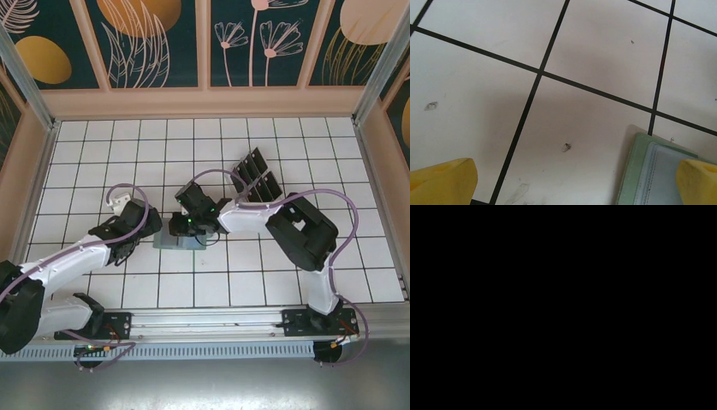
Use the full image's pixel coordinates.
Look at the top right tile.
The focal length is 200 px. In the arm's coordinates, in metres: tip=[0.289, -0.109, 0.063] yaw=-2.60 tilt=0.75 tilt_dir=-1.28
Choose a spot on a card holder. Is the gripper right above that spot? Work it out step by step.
Card holder: pixel (652, 176)
Spot straight below the gripper: (558, 162)
Offset right in the picture ≈ 0.072 m
Offset up in the picture ≈ -0.012 m
Picture right, in the arm's axes = (cos(yaw), sin(yaw)) = (cos(-2.60), sin(-2.60)) = (-0.857, -0.516)
Picture up, in the arm's axes = (-sin(yaw), cos(yaw)) = (0.516, -0.857)
Move = offset right · picture right + offset up · picture up = 0.072 · (-0.857, -0.516) + (-0.012) · (0.516, -0.857) = (-0.068, -0.027) m
New position = tip + move = (0.289, -0.109) + (-0.068, -0.027) = (0.221, -0.136) m
Distance to move = √((-0.068)² + (-0.027)²) = 0.073 m
Lined up (within 0.02 m)? 0.073 ≥ 0.02, so no
